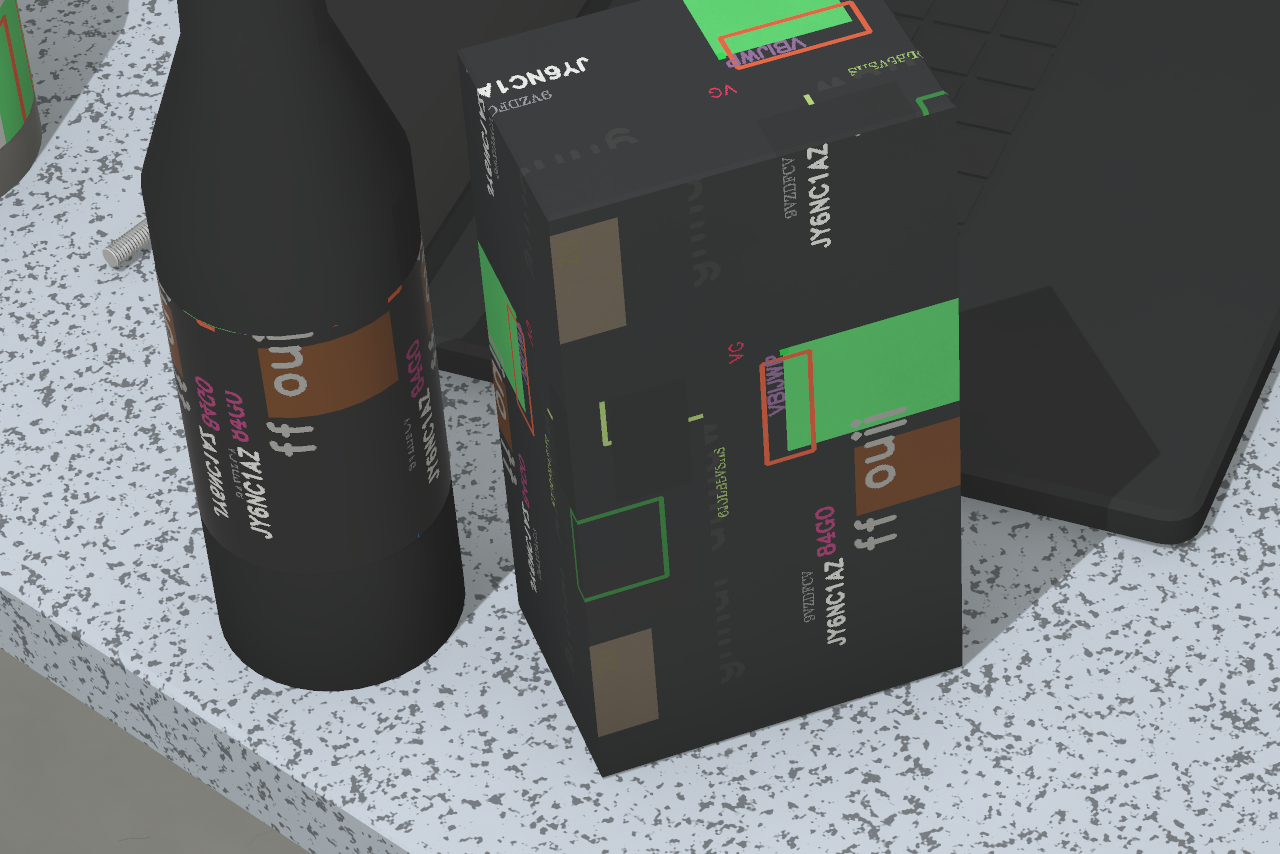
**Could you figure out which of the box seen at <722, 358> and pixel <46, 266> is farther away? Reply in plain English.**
Pixel <46, 266> is the farther one.

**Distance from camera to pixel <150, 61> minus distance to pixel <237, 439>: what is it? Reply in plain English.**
About 0.229 meters further away.

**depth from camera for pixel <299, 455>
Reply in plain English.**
It's 0.989 meters away.

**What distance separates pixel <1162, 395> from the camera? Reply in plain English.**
Looks like 1.083 meters.

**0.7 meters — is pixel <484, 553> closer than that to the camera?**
No.

